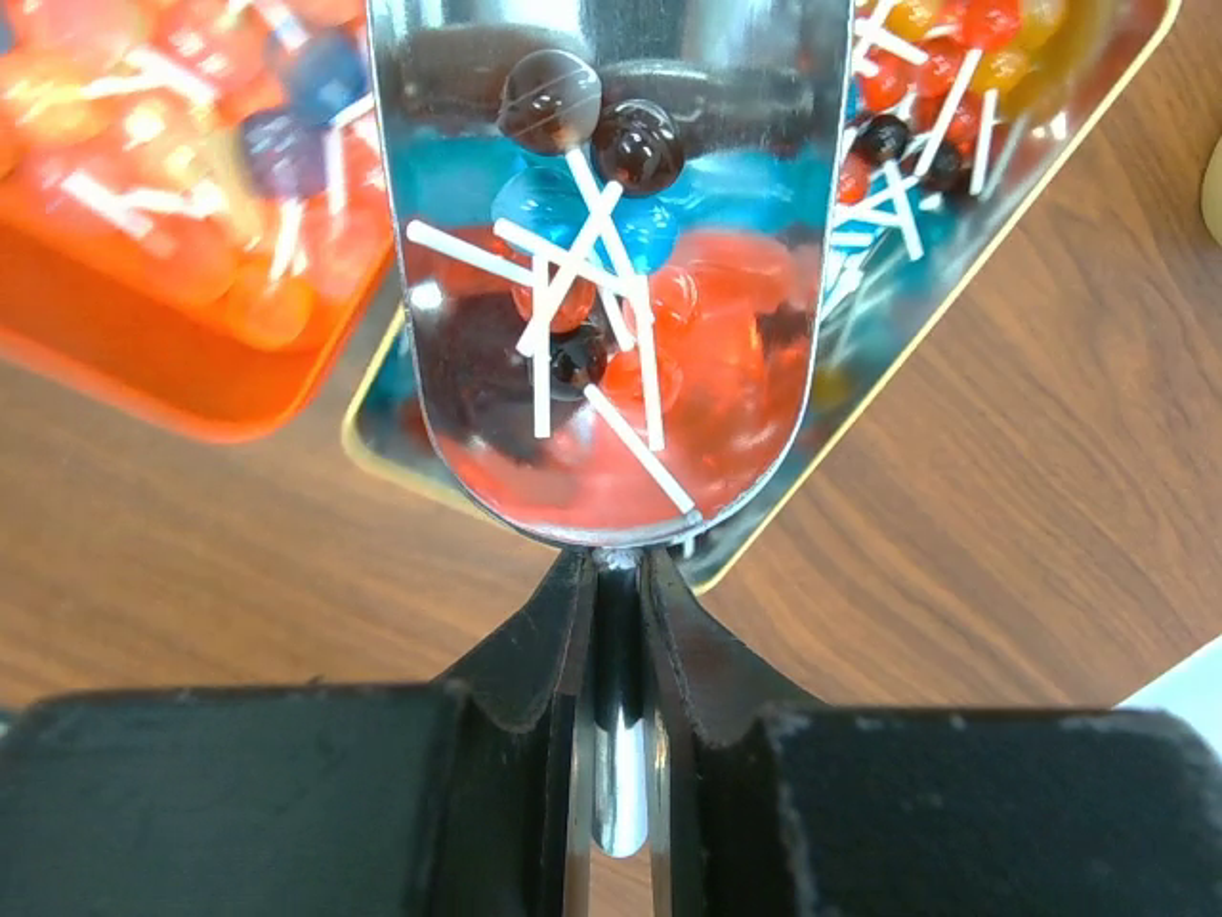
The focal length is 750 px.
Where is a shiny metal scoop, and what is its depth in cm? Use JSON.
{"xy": [613, 170], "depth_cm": 10.1}
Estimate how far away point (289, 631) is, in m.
0.273
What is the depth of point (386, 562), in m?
0.264
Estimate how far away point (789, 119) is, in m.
0.099
